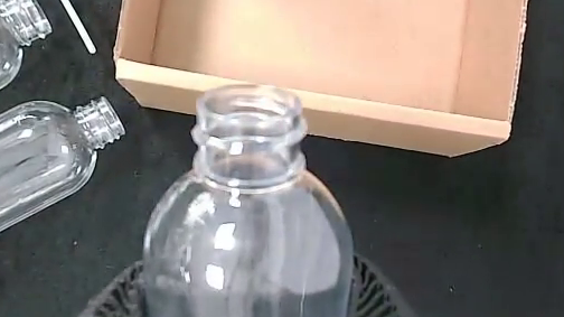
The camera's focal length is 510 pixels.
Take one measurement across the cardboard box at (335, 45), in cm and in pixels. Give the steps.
Actual span ~ 15.6 cm
Opposite edges: (116, 45), (520, 45)
Apparent span = 520 - 116 = 404 px
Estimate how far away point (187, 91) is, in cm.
19.4
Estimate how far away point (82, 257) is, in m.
0.236
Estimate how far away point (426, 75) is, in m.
0.247
